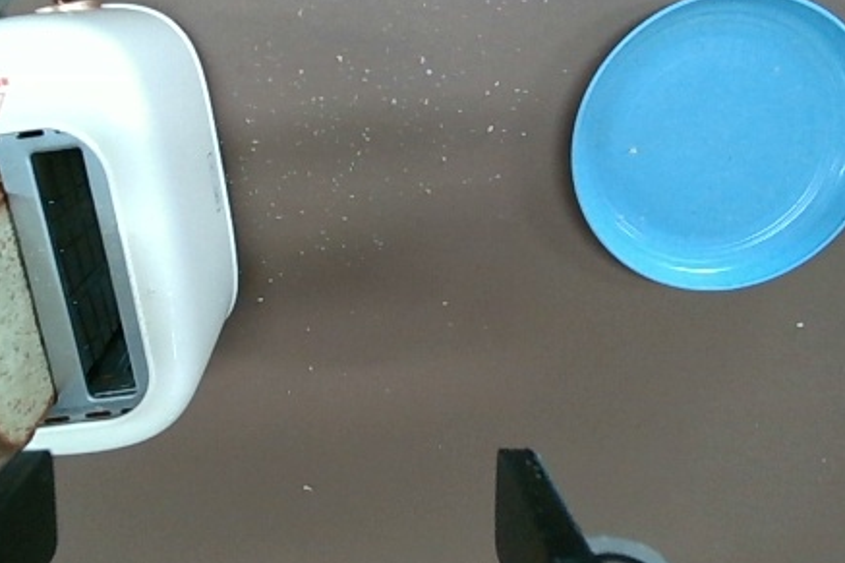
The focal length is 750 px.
[request] How distant is the toaster located at (165, 155) from the gripper fingertips? (Unit: mm)
[reply] roughly 220 millimetres
